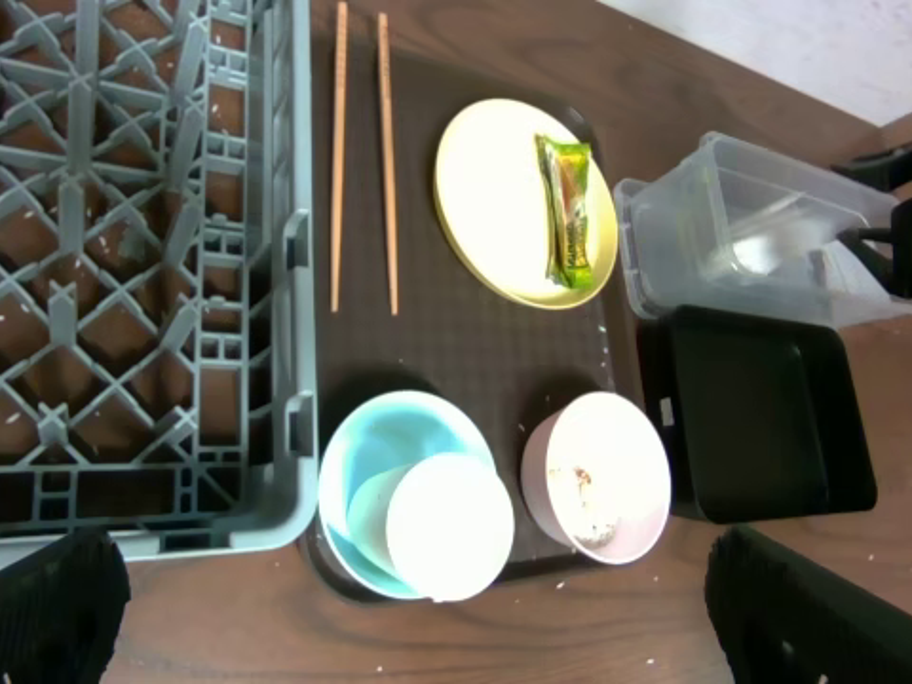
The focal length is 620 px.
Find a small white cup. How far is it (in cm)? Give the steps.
Location: (430, 510)
Opposite edges: (397, 576), (475, 459)
Size in pixels = √((475 - 397)² + (576 - 459)²) = 141 px
Physical size ≈ 7.4 cm
Depth = focal length · physical size / size in pixels = 620 · 7.4 / 141 = 32.5 cm
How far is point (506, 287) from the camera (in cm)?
49.1
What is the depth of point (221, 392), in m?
0.364
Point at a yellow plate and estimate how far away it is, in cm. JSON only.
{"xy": [489, 190], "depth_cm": 50.7}
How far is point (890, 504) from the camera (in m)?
0.687
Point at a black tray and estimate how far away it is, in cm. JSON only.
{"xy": [510, 358], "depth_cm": 48.1}
